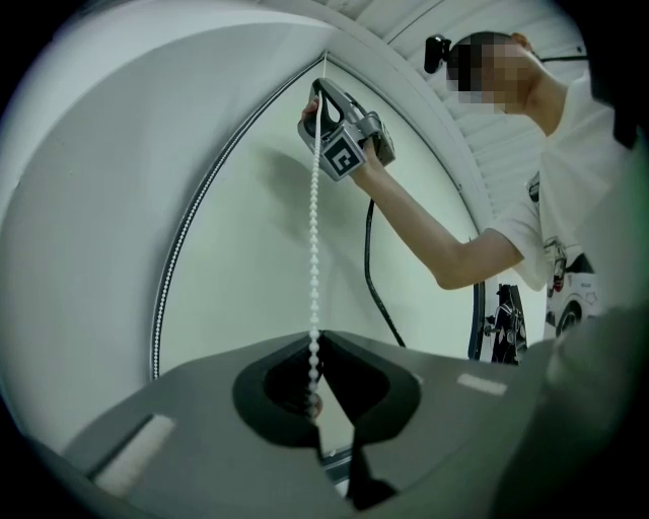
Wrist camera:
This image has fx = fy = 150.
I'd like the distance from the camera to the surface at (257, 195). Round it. I'd say 24 cm.
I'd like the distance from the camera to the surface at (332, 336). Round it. I'd say 9 cm.
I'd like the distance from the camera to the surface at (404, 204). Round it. I'd say 23 cm.
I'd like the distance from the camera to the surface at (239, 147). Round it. I'd say 23 cm.
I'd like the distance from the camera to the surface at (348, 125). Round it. I'd say 18 cm.
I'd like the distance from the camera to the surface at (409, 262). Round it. I'd say 42 cm.
